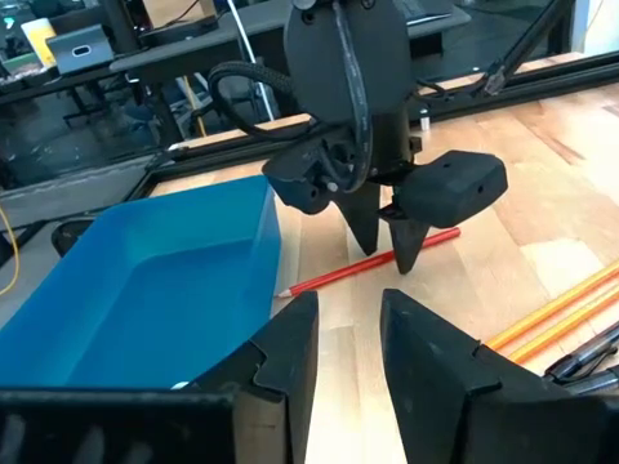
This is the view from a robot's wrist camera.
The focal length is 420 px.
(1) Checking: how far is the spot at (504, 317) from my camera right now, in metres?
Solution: Roughly 0.283 m.
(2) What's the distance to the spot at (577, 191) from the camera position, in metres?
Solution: Its depth is about 0.380 m.
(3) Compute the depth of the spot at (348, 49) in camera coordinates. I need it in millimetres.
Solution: I'd estimate 199 mm.
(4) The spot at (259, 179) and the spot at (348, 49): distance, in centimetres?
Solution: About 22.5 cm.
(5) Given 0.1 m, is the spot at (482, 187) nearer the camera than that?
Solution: No
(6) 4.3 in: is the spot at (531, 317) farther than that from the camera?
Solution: Yes
